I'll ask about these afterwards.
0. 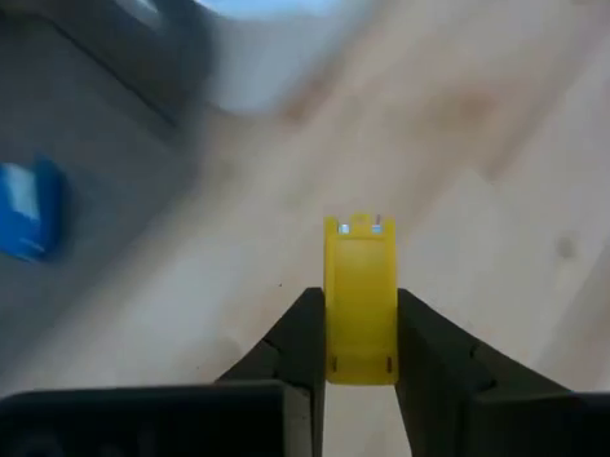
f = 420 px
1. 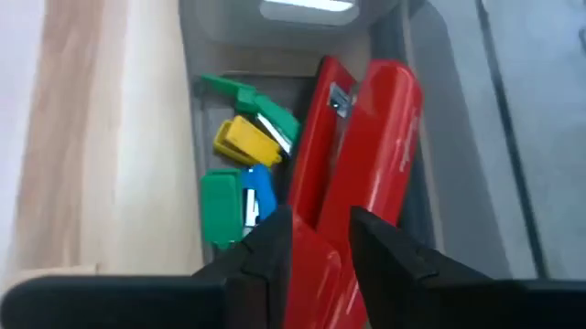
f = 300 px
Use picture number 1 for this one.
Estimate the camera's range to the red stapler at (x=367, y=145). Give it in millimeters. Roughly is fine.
151
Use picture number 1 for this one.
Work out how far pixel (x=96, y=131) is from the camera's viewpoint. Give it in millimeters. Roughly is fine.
170
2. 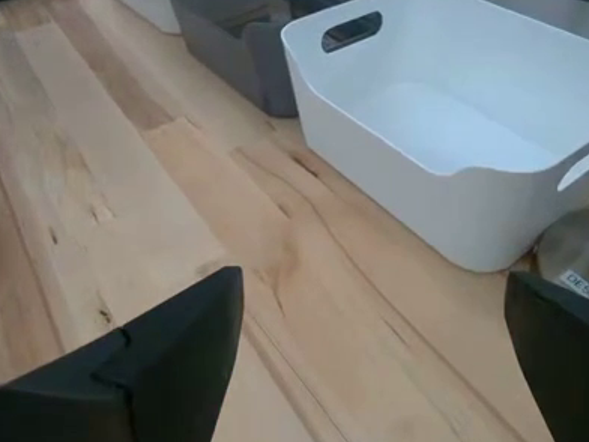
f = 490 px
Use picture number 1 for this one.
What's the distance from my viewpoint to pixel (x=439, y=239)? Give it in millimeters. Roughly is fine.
163
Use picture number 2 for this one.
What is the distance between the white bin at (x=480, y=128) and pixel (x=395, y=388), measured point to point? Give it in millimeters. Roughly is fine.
213
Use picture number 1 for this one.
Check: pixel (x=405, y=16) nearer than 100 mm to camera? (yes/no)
no
